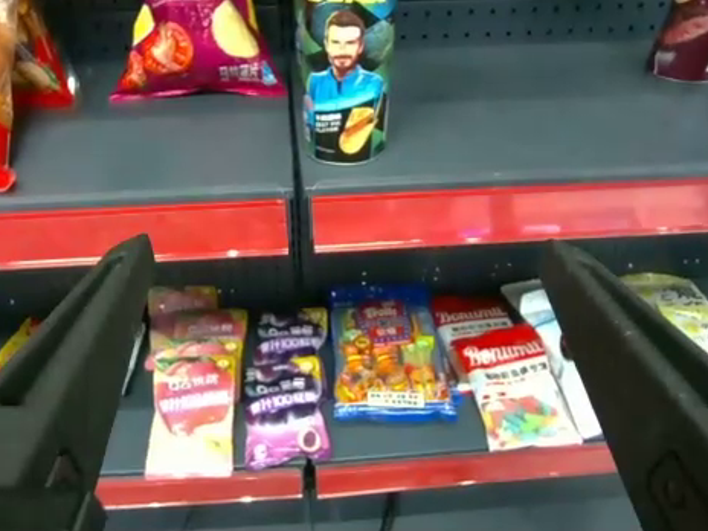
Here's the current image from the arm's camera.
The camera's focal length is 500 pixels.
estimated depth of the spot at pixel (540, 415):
67 cm.
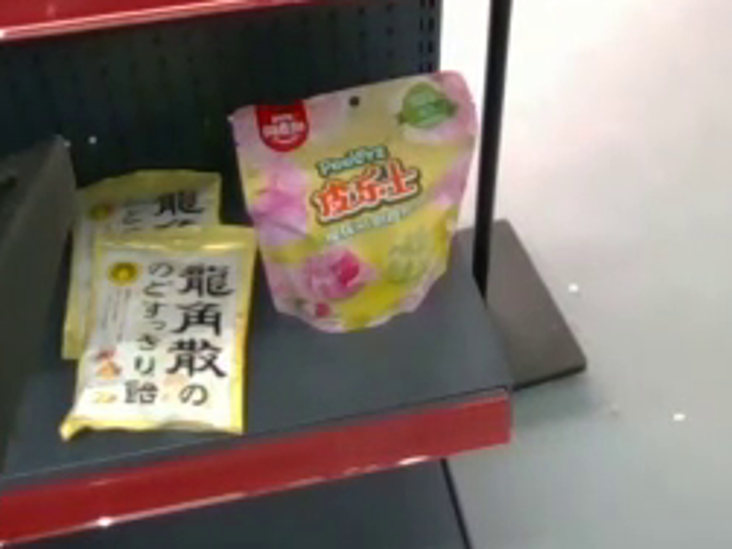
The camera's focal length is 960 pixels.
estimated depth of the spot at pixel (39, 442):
71 cm.
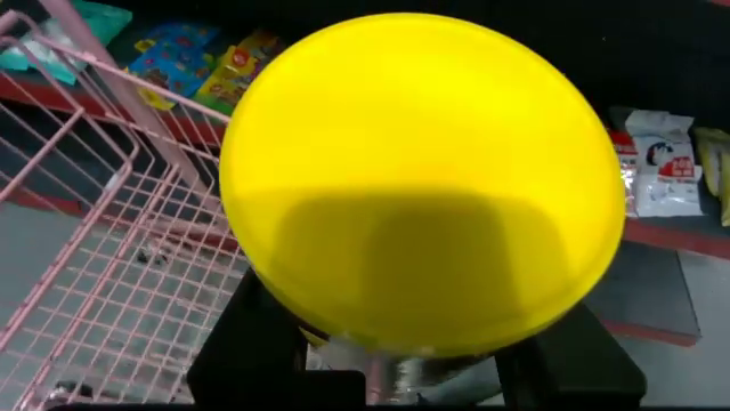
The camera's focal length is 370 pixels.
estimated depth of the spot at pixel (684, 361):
111 cm.
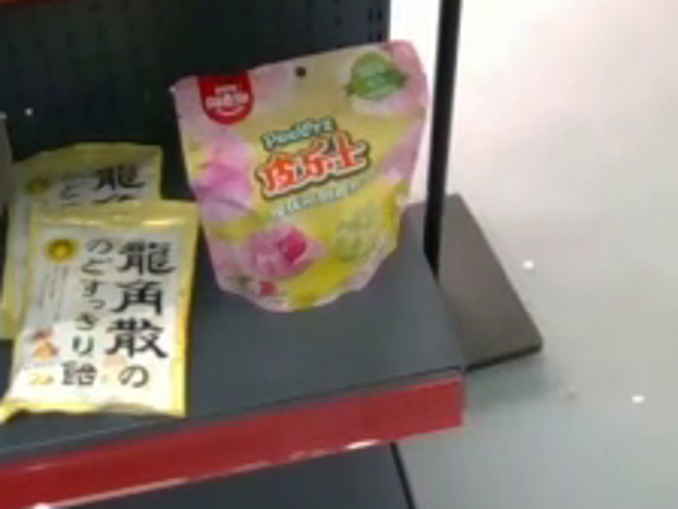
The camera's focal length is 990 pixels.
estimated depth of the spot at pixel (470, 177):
159 cm.
